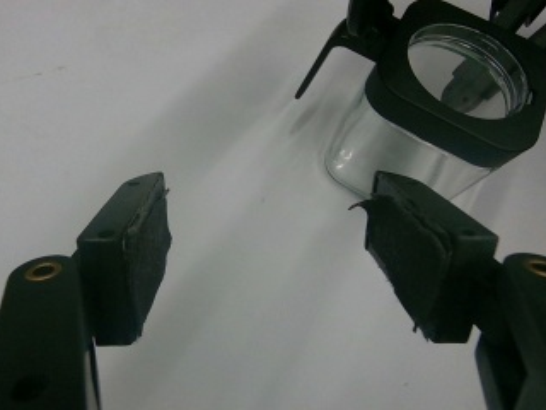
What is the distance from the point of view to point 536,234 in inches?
9.83

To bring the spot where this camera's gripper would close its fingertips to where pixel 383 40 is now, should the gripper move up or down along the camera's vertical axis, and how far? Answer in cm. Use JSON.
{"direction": "up", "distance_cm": 7.9}

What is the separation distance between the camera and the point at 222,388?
0.567ft

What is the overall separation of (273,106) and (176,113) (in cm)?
6.5

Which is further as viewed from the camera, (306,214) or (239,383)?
(306,214)

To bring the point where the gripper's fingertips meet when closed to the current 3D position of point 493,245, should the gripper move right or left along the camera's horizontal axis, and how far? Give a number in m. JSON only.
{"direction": "right", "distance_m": 0.043}

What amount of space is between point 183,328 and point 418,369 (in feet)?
0.402

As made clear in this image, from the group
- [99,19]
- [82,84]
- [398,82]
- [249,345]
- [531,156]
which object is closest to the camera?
[398,82]

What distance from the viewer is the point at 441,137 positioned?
0.158 metres

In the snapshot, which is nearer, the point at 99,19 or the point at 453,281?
the point at 453,281

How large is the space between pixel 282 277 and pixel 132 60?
6.85 inches

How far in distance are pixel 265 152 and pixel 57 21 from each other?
0.173 m

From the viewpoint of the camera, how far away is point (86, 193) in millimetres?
198

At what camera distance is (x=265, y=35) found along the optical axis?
27.6 cm

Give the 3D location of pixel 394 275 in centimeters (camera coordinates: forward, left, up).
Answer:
(9.7, -3.1, -1.8)

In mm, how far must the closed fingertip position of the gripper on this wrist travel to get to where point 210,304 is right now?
96

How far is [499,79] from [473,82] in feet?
0.036

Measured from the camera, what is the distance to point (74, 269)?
0.069 m

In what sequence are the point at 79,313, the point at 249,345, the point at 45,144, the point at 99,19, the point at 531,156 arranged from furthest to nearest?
the point at 531,156 → the point at 99,19 → the point at 45,144 → the point at 249,345 → the point at 79,313

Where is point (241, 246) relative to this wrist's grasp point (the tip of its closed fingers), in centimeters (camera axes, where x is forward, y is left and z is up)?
(9.2, 1.8, -2.1)

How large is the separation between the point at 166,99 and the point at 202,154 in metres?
0.047

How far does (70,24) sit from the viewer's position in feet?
0.804

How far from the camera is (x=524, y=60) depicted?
0.601 ft

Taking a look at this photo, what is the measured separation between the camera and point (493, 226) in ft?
0.805

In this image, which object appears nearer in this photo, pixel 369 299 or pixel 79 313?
pixel 79 313

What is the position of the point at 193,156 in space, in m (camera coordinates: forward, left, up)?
(0.222, 0.048, 0.029)

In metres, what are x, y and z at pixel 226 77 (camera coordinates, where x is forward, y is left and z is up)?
(0.252, 0.033, 0.087)
